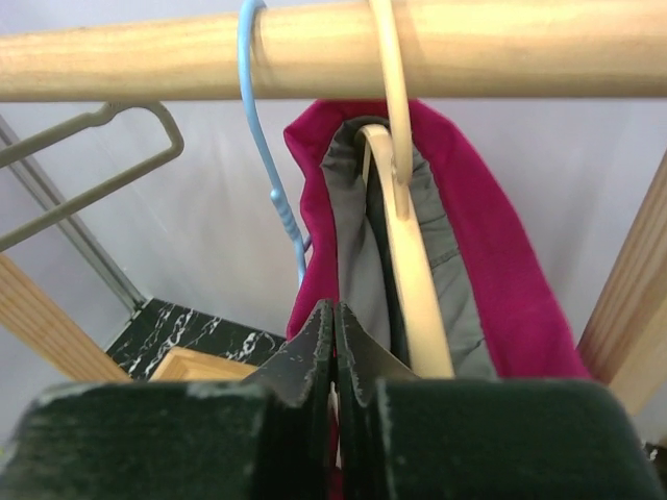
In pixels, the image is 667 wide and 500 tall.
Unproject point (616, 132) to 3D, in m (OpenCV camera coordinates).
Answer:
(0.195, -0.085, 0.282)

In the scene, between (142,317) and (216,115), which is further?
(142,317)

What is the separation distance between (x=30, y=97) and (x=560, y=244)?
0.389 meters

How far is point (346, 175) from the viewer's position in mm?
204

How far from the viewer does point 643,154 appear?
0.939 feet

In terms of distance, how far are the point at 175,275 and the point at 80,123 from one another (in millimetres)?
445

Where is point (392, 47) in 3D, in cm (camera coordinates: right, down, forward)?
(1.4, -5.4, 10.6)

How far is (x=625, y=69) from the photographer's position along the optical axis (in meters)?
0.093

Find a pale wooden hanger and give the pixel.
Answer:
[415,266]

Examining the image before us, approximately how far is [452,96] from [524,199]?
0.266 m

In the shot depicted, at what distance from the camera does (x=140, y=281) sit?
830 mm

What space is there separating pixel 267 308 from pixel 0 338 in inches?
17.41

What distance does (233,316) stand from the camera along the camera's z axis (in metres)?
0.767

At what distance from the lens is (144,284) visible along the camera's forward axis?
0.837m

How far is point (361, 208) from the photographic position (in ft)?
0.672

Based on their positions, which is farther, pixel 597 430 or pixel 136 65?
pixel 136 65

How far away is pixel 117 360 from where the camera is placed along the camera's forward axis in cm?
76.2

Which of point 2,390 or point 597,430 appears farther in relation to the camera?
point 2,390

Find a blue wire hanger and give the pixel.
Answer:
(265, 156)
